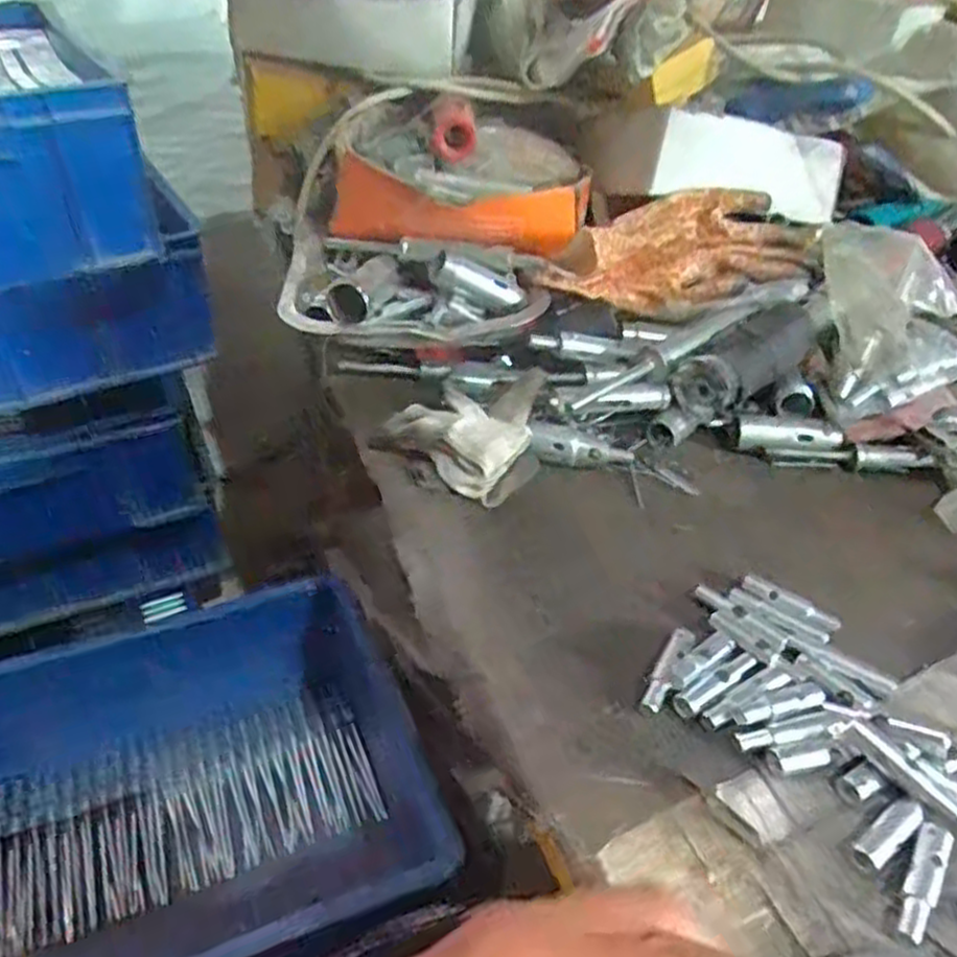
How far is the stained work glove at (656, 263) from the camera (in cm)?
56.2
